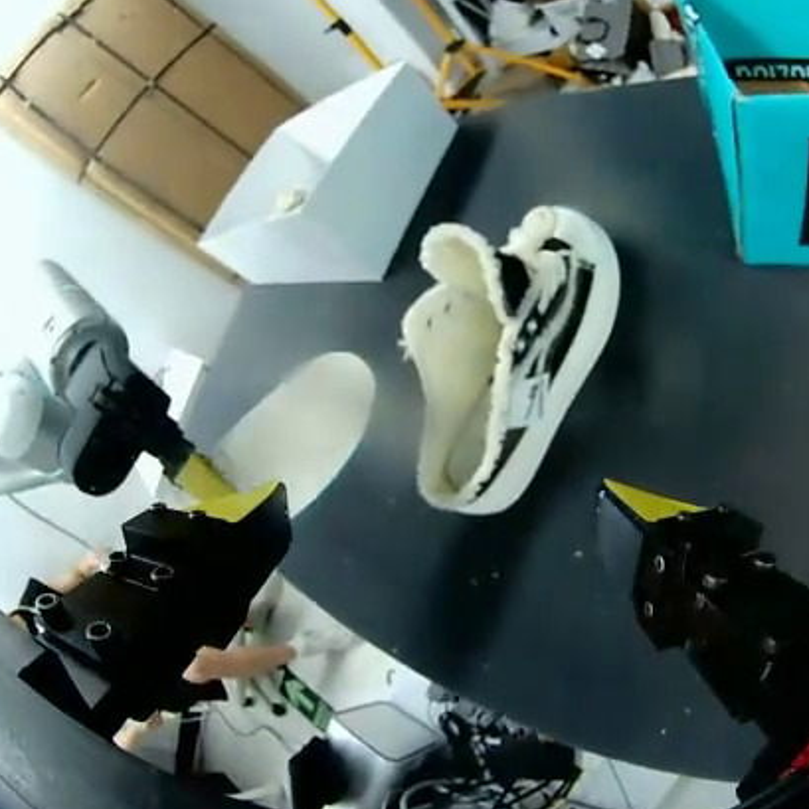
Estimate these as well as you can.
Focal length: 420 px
Let's figure out how wide the shoe at column 507, row 339 is. Give it in centimetres. Number only. Answer: 13.7
What is the Euclidean distance between the white box at column 353, row 161 and the shoe at column 507, row 339, in centimetres? Number only. Answer: 33.2
Is the white box at column 353, row 161 or is the shoe at column 507, row 339 the farther one from the camera? Answer: white box
